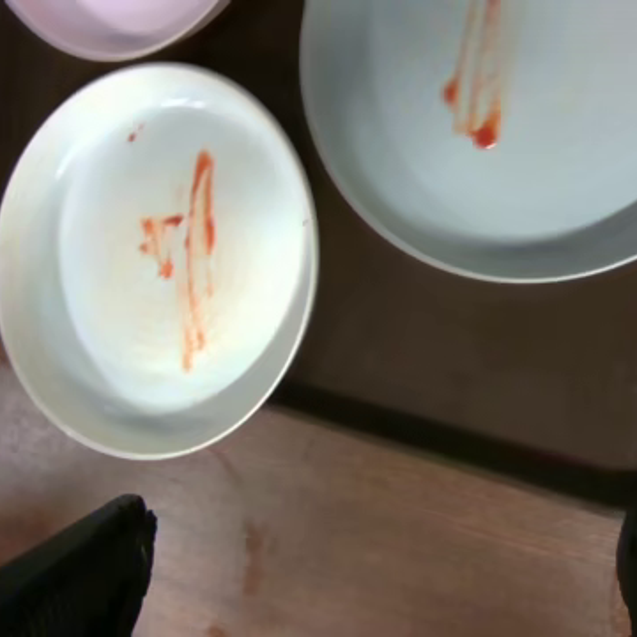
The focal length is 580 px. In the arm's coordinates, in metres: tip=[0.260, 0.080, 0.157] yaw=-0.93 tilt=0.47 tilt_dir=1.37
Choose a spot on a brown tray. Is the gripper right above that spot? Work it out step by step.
Brown tray: at (531, 399)
Going straight down, the gripper lands at: (505, 364)
Error right in the picture: about 0.011 m
Error up in the picture: about -0.015 m
Picture right, in the arm's axes = (cos(yaw), sin(yaw)) = (cos(-0.93), sin(-0.93)) = (0.598, -0.802)
Picture up, in the arm's axes = (-sin(yaw), cos(yaw)) = (0.802, 0.598)
Move = error right * picture right + error up * picture up = 0.011 * (0.598, -0.802) + (-0.015) * (0.802, 0.598) = (-0.005, -0.018) m
Goal = tip + move = (0.260, 0.080) + (-0.005, -0.018) = (0.255, 0.062) m
Distance to move = sqrt((-0.005)^2 + (-0.018)^2) = 0.019 m
Lined up (within 0.02 m)? 0.019 < 0.02, so yes
